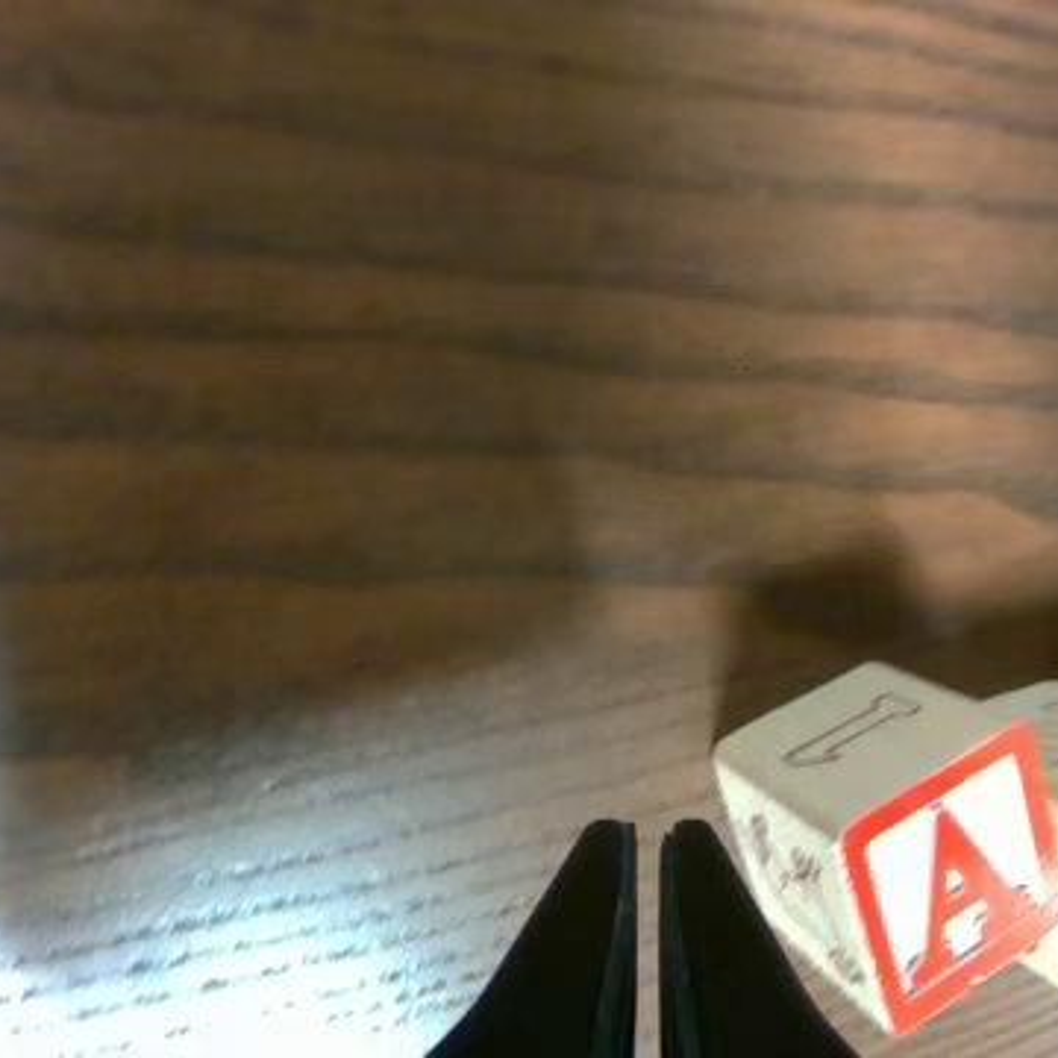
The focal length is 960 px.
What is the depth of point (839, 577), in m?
0.138
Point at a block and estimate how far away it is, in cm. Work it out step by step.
Pixel: (880, 777)
Edge pixels: (828, 686), (979, 979)
Size in the image = sqrt((979 - 828)**2 + (979 - 686)**2) = 330 px
Actual size ~ 4.0 cm
Depth = focal length * actual size / size in the image = 960 * 4.0 / 330 = 11.6 cm
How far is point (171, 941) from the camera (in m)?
0.106
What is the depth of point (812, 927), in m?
0.121
